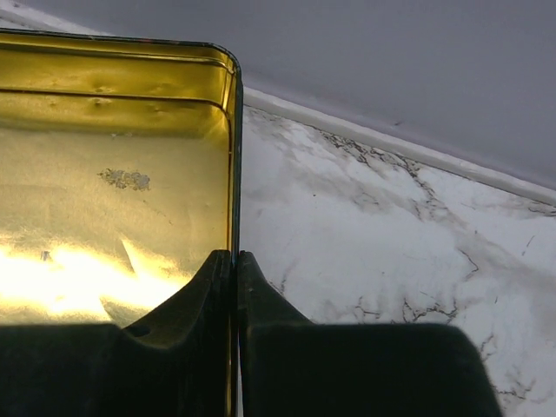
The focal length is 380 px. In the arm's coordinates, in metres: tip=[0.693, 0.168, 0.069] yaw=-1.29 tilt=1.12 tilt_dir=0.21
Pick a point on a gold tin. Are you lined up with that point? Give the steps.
Gold tin: at (60, 136)
Where the gripper would land if lowered straight down: (225, 268)
Offset right in the image ~ -0.085 m
Offset up in the image ~ 0.065 m
Image right, in the arm's axes = (cos(yaw), sin(yaw)) = (cos(-1.29), sin(-1.29)) = (0.277, -0.961)
Image up, in the arm's axes = (-sin(yaw), cos(yaw)) = (0.961, 0.277)
Move = offset right * image right + offset up * image up = -0.085 * (0.277, -0.961) + 0.065 * (0.961, 0.277) = (0.039, 0.100) m
New position = tip + move = (0.693, 0.168) + (0.039, 0.100) = (0.732, 0.268) m
Length of the move = sqrt(0.039**2 + 0.100**2) = 0.107 m
Lined up (within 0.02 m)? 0.107 >= 0.02, so no
